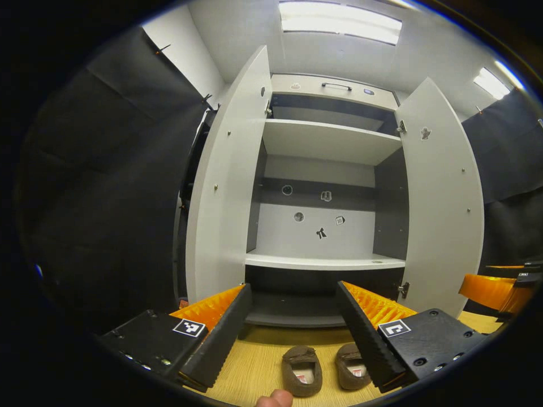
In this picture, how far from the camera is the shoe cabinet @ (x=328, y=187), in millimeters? 738 millimeters
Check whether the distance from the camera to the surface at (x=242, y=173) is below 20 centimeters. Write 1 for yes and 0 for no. 0
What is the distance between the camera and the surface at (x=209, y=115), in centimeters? 132.9 centimeters
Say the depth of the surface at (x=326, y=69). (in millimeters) 1924 millimeters
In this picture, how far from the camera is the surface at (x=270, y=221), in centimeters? 76.3 centimeters
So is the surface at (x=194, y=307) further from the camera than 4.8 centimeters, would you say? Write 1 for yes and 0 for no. 1
